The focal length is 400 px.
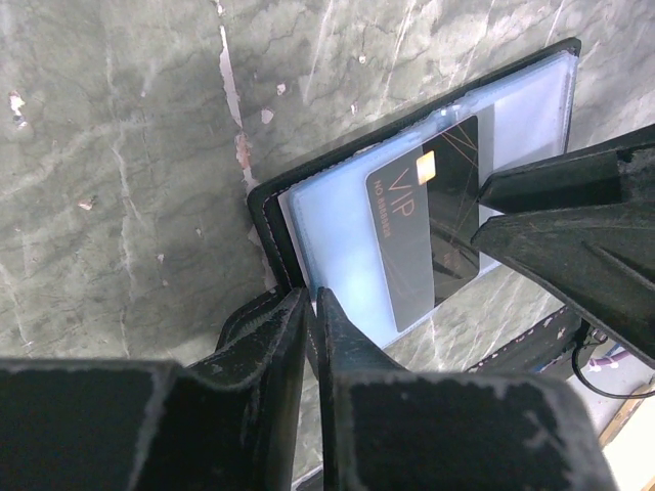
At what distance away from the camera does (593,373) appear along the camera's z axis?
451 mm

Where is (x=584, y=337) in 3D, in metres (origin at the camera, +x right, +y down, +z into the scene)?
(0.227, 0.078, 0.349)

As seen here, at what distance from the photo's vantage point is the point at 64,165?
0.314 feet

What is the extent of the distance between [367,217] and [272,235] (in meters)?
0.036

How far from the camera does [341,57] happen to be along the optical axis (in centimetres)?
12.1

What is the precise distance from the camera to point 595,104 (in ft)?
0.674

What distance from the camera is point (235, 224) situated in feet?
0.419

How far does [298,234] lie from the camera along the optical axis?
132 millimetres

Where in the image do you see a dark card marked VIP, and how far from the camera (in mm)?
(425,225), 162 mm

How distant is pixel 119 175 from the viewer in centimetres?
10.3

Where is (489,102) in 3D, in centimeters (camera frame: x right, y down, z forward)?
(6.2, -5.5, 15.1)

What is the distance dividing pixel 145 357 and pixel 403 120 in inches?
4.73

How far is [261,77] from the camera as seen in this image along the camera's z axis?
0.111 meters

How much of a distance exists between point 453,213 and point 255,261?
86 millimetres

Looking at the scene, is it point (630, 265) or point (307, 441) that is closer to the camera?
point (630, 265)

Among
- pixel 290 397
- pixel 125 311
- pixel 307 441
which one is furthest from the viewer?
pixel 307 441

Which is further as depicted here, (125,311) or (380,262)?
(380,262)

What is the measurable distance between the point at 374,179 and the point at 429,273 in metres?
0.062
